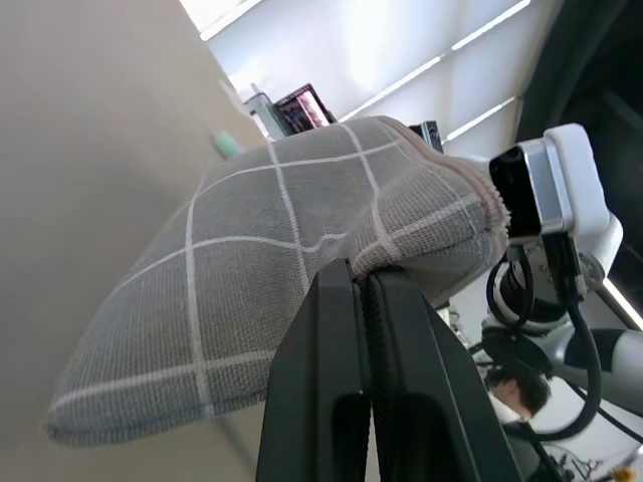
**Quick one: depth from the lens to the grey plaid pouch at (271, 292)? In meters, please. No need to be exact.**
Roughly 0.12 m.

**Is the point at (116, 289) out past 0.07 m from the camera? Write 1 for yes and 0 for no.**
1

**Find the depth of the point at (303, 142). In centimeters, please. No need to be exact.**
I'd estimate 18 cm.

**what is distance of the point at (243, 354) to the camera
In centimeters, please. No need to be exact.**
Approximately 10 cm.

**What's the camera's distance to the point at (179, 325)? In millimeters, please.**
Looks like 103 mm.

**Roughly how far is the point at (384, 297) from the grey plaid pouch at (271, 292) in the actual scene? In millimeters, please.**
Around 50 mm.

